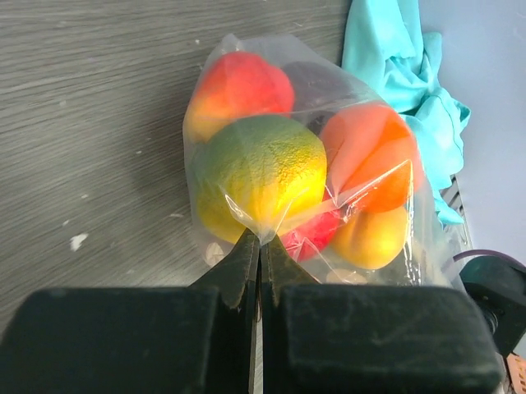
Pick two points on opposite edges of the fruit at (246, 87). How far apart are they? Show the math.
Physical size: about 6.5 cm
Endpoints: (188, 106), (286, 75)
Apparent size = sqrt((286 - 188)^2 + (106 - 75)^2) = 103 px
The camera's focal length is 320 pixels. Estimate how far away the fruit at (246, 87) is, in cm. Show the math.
Depth = focal length * physical size / apparent size = 320 * 6.5 / 103 = 20.2 cm
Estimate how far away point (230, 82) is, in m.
0.188
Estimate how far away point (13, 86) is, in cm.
17.4
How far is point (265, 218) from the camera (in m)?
0.131
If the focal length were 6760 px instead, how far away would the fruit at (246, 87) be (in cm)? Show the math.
Depth = focal length * physical size / apparent size = 6760 * 6.5 / 103 = 426.6 cm
